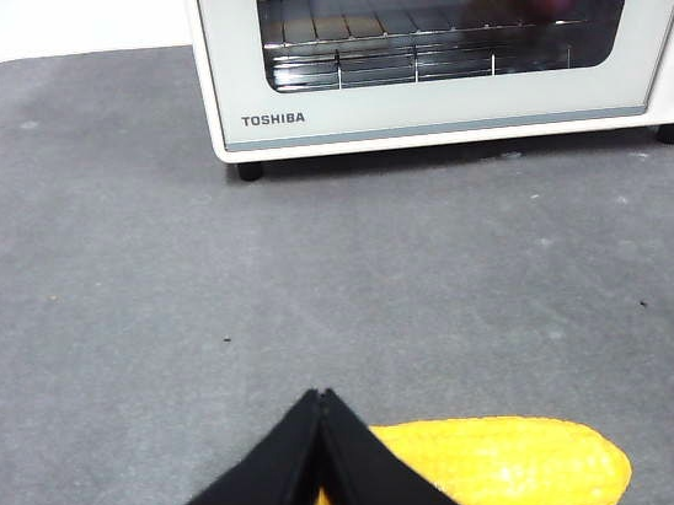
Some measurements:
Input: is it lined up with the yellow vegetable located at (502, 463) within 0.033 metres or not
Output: No.
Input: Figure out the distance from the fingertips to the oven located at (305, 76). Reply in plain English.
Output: Straight-line range from the fingertips to the oven located at (305, 76): 0.298 metres.
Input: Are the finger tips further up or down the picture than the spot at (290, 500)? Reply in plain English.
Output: In the picture, the finger tips appear further up.
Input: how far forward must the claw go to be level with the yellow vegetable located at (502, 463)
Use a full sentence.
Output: Looking down the gripper's axis, the fingertips are behind the yellow vegetable located at (502, 463) by 0.041 metres.
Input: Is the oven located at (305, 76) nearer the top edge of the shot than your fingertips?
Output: Yes.
